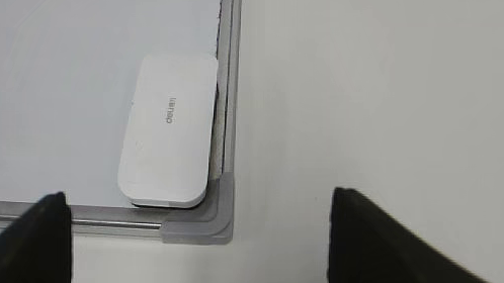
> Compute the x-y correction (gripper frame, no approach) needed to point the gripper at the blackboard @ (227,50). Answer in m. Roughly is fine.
The gripper should go 0.03m right and 0.05m down.
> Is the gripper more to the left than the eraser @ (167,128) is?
Nope
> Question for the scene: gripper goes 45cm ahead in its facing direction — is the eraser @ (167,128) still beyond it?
Nope
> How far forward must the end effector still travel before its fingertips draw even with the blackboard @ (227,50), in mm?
Approx. 319mm.
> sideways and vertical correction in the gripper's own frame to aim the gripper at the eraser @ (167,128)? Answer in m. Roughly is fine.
Go 0.02m left and 0.08m down.
